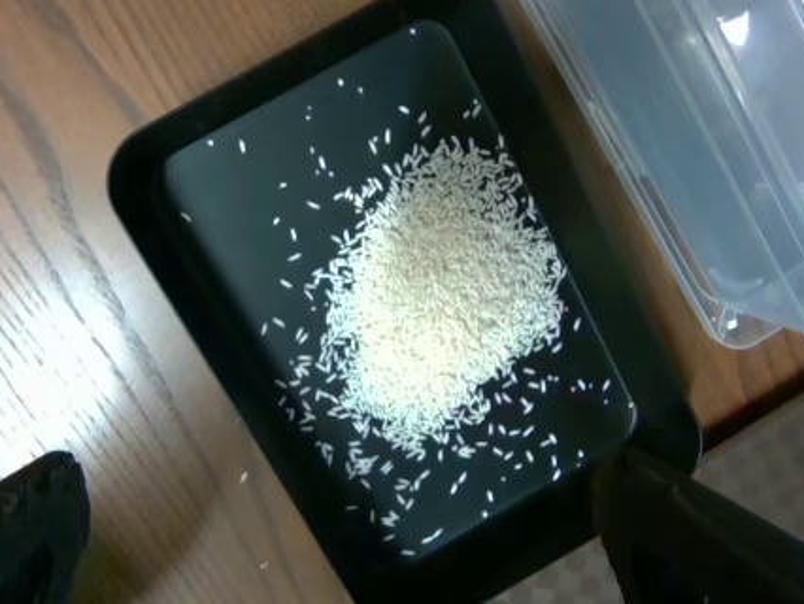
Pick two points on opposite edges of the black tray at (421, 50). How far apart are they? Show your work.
Real size ≈ 29.0 cm
Opposite edges: (277, 57), (551, 559)
Size in the image = sqrt((551 - 277)^2 + (559 - 57)^2) = 572 px
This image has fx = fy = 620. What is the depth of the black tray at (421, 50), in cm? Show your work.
Distance from the camera = focal length * real size / size in the image = 620 * 29.0 / 572 = 31.4 cm
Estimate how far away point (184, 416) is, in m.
0.313
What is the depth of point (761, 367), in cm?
33.9
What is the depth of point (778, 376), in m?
0.341
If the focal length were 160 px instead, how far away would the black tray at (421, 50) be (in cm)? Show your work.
Distance from the camera = focal length * real size / size in the image = 160 * 29.0 / 572 = 8.1 cm
